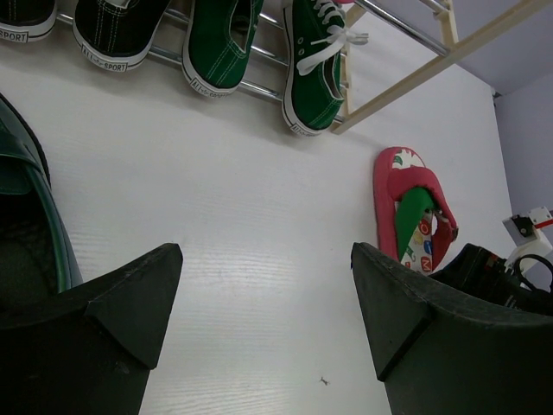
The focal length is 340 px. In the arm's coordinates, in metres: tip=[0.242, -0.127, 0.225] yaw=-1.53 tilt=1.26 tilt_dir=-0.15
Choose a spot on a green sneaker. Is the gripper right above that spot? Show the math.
Green sneaker: at (223, 25)
Where the gripper would land: (157, 288)
Offset right in the image ~ 0.016 m
Offset up in the image ~ 0.248 m
Image right, in the arm's axes = (cos(yaw), sin(yaw)) = (cos(-1.53), sin(-1.53)) = (0.041, -0.999)
Image up, in the arm's axes = (-sin(yaw), cos(yaw)) = (0.999, 0.041)
Move = offset right * image right + offset up * image up = 0.016 * (0.041, -0.999) + 0.248 * (0.999, 0.041) = (0.248, -0.006) m
Goal = tip + move = (0.242, -0.127) + (0.248, -0.006) = (0.490, -0.133) m
Length of the move = sqrt(0.248**2 + (-0.006)**2) = 0.248 m
Lined up (within 0.02 m)? 0.248 >= 0.02, so no
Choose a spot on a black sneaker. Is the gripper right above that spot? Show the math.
Black sneaker: at (114, 35)
Where the gripper would land: (157, 288)
Offset right in the image ~ -0.075 m
Offset up in the image ~ 0.196 m
Image right, in the arm's axes = (cos(yaw), sin(yaw)) = (cos(-1.53), sin(-1.53)) = (0.041, -0.999)
Image up, in the arm's axes = (-sin(yaw), cos(yaw)) = (0.999, 0.041)
Move = offset right * image right + offset up * image up = -0.075 * (0.041, -0.999) + 0.196 * (0.999, 0.041) = (0.193, 0.083) m
Goal = tip + move = (0.242, -0.127) + (0.193, 0.083) = (0.435, -0.044) m
Length of the move = sqrt(0.193**2 + 0.083**2) = 0.210 m
Lined up (within 0.02 m)? 0.210 >= 0.02, so no
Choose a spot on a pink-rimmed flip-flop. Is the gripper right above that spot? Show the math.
Pink-rimmed flip-flop: at (396, 176)
Where the gripper would land: (157, 288)
Offset right in the image ~ 0.306 m
Offset up in the image ~ 0.168 m
Image right, in the arm's axes = (cos(yaw), sin(yaw)) = (cos(-1.53), sin(-1.53)) = (0.041, -0.999)
Image up, in the arm's axes = (-sin(yaw), cos(yaw)) = (0.999, 0.041)
Move = offset right * image right + offset up * image up = 0.306 * (0.041, -0.999) + 0.168 * (0.999, 0.041) = (0.180, -0.299) m
Goal = tip + move = (0.242, -0.127) + (0.180, -0.299) = (0.422, -0.426) m
Length of the move = sqrt(0.180**2 + (-0.299)**2) = 0.349 m
Lined up (within 0.02 m)? 0.349 >= 0.02, so no
